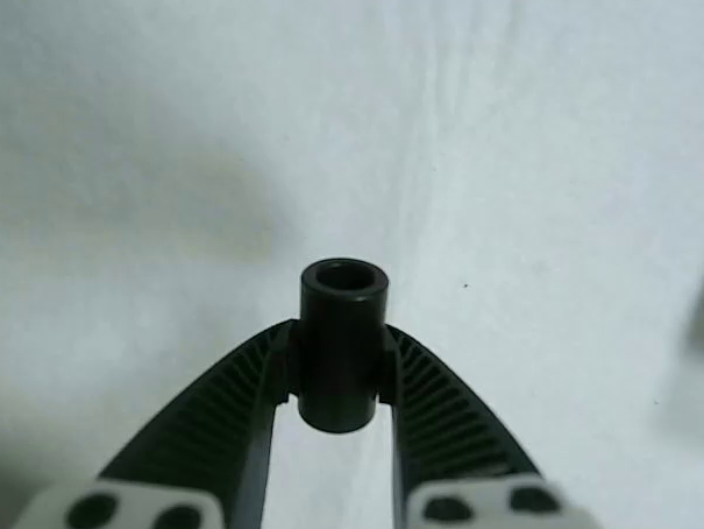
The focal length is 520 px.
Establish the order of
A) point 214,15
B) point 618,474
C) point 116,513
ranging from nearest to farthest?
point 116,513 → point 214,15 → point 618,474

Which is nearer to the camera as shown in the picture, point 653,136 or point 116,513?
point 116,513

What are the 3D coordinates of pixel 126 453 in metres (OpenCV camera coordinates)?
(-0.037, 0.031, 0.087)

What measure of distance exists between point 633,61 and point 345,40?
8.8 cm

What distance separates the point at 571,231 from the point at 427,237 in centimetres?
4.7

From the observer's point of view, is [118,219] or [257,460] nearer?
[257,460]

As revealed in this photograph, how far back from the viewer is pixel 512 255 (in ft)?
0.550

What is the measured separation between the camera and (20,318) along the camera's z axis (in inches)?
6.08

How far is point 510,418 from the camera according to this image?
18.0 centimetres

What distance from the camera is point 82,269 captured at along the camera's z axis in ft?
0.503

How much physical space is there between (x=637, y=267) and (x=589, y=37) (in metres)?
0.074

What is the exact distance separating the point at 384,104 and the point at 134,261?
8.6 cm

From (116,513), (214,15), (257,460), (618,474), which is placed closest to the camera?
(116,513)

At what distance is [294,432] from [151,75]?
0.116m

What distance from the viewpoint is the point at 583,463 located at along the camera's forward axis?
0.187 metres

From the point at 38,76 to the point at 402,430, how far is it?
13.2 cm

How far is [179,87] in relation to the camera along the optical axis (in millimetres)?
146

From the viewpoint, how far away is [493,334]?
0.566ft

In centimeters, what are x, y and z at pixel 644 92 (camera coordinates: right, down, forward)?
(9.0, -5.3, 16.1)

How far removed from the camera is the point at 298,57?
148mm

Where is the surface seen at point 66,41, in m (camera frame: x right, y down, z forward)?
(-0.076, -0.059, 0.141)

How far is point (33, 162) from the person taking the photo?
146mm

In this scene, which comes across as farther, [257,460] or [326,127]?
[326,127]
